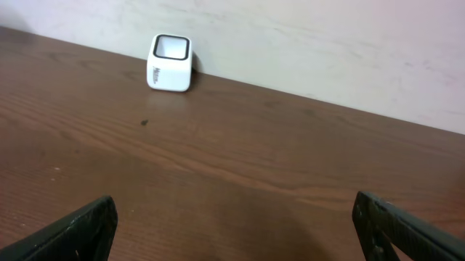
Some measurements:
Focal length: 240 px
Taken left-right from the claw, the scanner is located 121 mm left.
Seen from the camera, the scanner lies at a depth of 469 mm.
